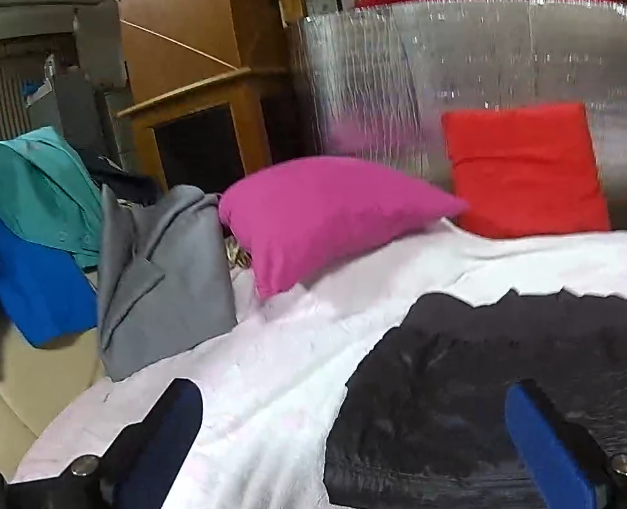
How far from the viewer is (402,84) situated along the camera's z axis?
102.0 centimetres

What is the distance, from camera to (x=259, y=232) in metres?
0.668

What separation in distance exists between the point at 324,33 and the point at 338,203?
0.650 m

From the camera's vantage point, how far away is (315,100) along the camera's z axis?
1.108 meters

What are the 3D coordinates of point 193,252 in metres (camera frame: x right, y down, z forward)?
(-0.242, -0.006, 0.770)

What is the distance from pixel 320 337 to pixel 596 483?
1.872 feet

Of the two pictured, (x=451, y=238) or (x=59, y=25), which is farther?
(x=59, y=25)

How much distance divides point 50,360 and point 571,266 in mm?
946

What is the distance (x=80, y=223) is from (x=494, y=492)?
811 millimetres

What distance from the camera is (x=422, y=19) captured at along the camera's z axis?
36.09 inches

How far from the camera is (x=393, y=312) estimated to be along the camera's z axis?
65.0 centimetres

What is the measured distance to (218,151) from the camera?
41.70 inches

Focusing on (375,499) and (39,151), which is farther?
(39,151)

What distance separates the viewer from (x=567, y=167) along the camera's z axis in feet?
2.687

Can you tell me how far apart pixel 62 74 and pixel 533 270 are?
15.671 ft

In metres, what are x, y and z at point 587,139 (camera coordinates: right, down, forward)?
(0.714, -0.318, 0.831)

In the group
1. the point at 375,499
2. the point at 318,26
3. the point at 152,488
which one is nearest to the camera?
the point at 152,488

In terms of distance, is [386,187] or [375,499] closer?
[375,499]

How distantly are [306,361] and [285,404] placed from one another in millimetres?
93

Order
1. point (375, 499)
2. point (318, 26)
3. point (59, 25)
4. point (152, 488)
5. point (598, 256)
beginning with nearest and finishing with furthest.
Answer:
point (152, 488)
point (375, 499)
point (598, 256)
point (318, 26)
point (59, 25)

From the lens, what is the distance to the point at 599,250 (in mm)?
651

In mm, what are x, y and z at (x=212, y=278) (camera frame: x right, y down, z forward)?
(-194, 45, 742)

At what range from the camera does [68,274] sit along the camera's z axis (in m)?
0.642
